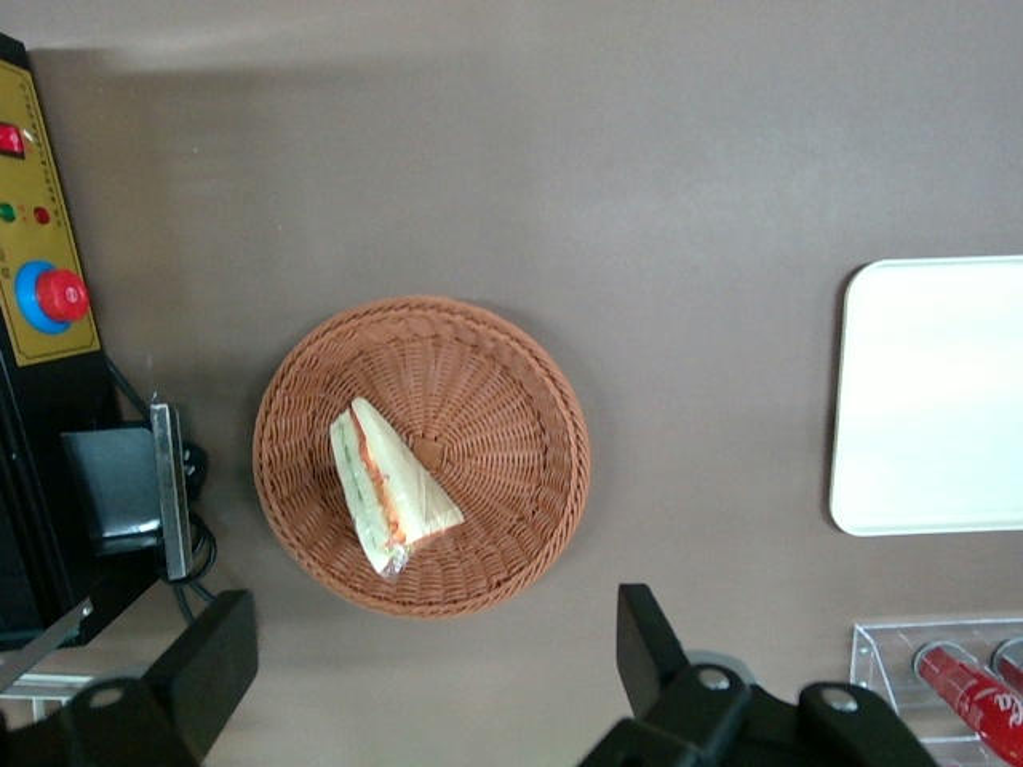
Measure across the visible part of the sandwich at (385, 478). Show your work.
Actual size ≈ 7.0 cm
Edge pixels: (348, 509), (414, 456)
Apparent size = sqrt((414 - 348)^2 + (509 - 456)^2) = 85 px
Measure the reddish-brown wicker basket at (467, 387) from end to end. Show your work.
Actual size ≈ 29.2 cm
Edge pixels: (254, 457), (589, 457)
Apparent size = 589 - 254 = 335 px
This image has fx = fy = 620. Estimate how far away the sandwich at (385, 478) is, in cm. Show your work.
Distance from the camera = focal length * actual size / apparent size = 620 * 7.0 / 85 = 51.1 cm
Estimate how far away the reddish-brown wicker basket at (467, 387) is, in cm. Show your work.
Distance from the camera = focal length * actual size / apparent size = 620 * 29.2 / 335 = 54.0 cm
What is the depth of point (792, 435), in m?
0.595
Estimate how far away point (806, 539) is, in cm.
61.7
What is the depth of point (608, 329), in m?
0.572
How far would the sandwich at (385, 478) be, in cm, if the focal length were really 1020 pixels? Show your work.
Distance from the camera = focal length * actual size / apparent size = 1020 * 7.0 / 85 = 84.0 cm
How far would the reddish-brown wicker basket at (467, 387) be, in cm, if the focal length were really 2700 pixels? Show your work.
Distance from the camera = focal length * actual size / apparent size = 2700 * 29.2 / 335 = 235.3 cm
